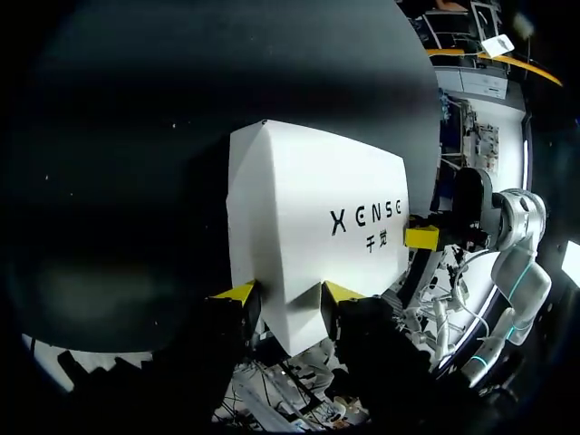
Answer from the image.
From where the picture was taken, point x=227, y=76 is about 99mm away.
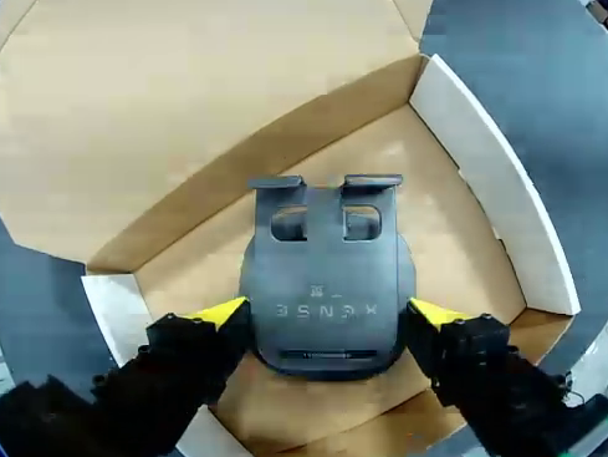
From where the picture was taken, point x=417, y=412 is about 96mm away.
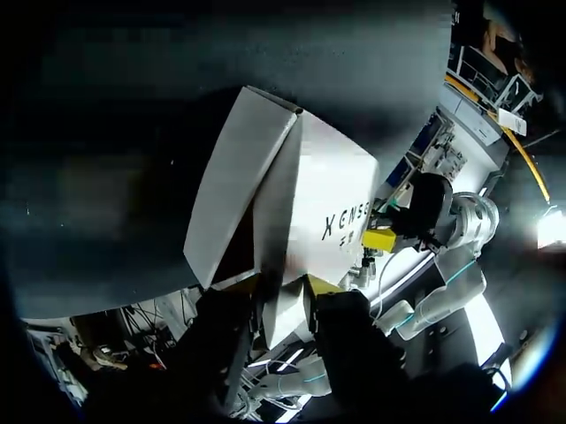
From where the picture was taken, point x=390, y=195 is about 3866mm away.
